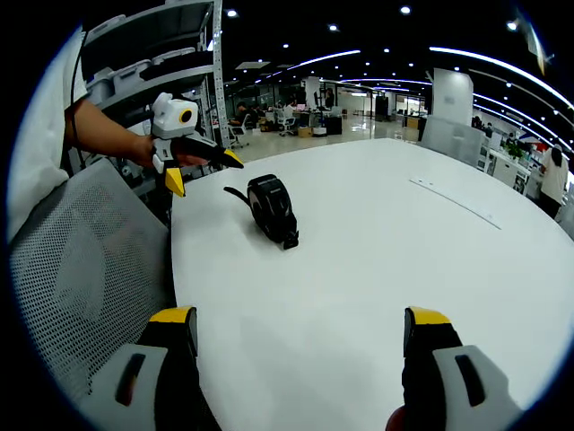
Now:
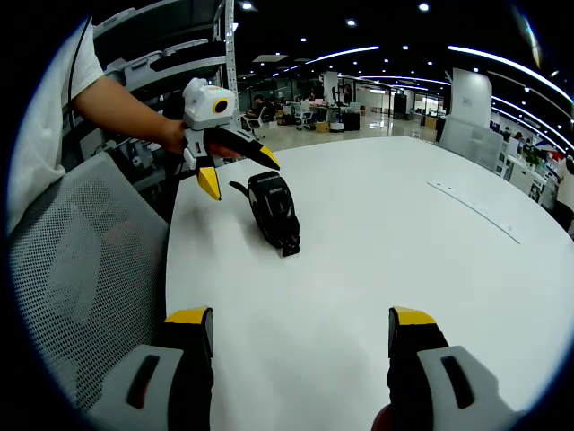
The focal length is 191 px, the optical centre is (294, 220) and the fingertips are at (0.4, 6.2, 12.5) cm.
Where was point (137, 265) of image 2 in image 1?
[143, 266]
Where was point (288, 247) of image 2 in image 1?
[288, 240]
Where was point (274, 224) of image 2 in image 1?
[275, 221]
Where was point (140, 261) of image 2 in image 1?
[146, 263]
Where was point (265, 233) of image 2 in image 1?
[265, 229]
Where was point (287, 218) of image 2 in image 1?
[285, 216]
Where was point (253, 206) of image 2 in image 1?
[253, 206]
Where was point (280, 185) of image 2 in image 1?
[278, 186]
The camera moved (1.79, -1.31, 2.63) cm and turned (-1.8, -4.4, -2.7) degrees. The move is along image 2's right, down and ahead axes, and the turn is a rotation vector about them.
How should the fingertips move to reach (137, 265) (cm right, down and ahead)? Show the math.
Match in image 1: (143, 266)
Lens distortion: too large to triangulate
Depth by eye ≈ 19.2 cm
Right of the camera ≈ -21.8 cm
Down from the camera ≈ 6.2 cm
Offset = (right, down, depth) − fingertips = (-21.8, 6.2, 19.2) − (0.4, 6.2, 12.5) = (-22.2, 0.0, 6.7) cm
Would the fingertips close on that exact spot? no
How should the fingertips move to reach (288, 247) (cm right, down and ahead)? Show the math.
Match in image 1: (288, 240)
Lens distortion: small
Without the rotation = (288, 240) rotated by (1.8, 4.4, 2.7) degrees = (302, 234)
Shift in x = 302 − 288 = 14 px
Pixels from centre = 302 − 294 = 8 px
Depth = (focal length × move right − pixels from centre × move ahead) / shift = (191 × 1.79 − 8 × 2.63) / 14 = (341.89 − 21.04) / 14 = 320.85 / 14 = 22.9 cm
Right of the camera = (x − centre x) × depth / focal length = (288 − 294) × 22.9 / 191 = -0.7 cm
Down from the camera = (y − centre y) × depth / focal length = (247 − 220) × 22.9 / 191 = 3.2 cm
Offset = (right, down, depth) − fingertips = (-0.7, 3.2, 22.9) − (0.4, 6.2, 12.5) = (-1.1, -3.0, 10.4) cm
Would the fingertips close on that exact spot? no
